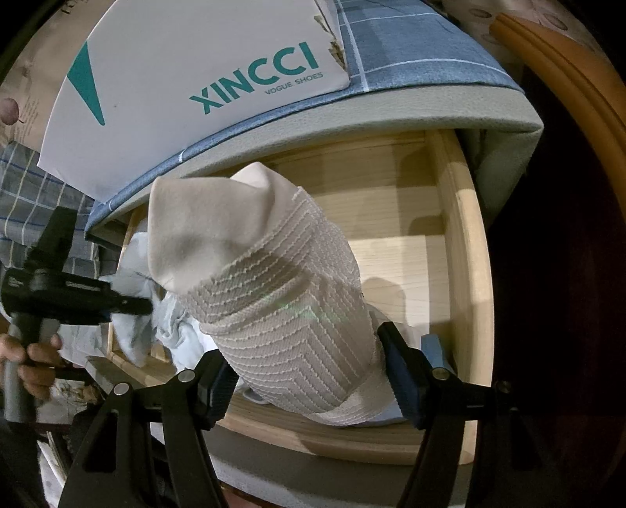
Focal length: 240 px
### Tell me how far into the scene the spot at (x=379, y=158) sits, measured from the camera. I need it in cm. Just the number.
24.1

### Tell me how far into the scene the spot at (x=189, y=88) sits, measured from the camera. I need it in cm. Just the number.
9.4

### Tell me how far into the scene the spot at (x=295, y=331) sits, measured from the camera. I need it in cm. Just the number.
6.9

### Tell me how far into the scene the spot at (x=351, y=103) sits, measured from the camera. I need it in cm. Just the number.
10.0

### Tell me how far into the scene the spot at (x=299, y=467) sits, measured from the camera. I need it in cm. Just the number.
10.2

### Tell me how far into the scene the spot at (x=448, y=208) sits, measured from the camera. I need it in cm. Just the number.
16.8

